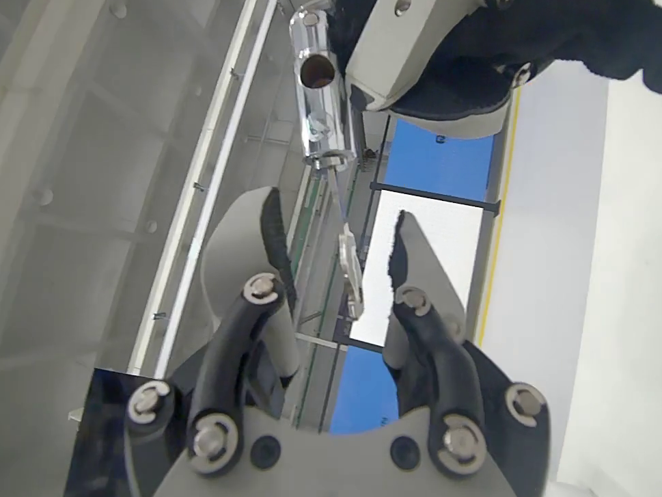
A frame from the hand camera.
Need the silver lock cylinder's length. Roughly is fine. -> ~6 centimeters
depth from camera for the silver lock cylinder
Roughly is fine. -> ~11 centimeters
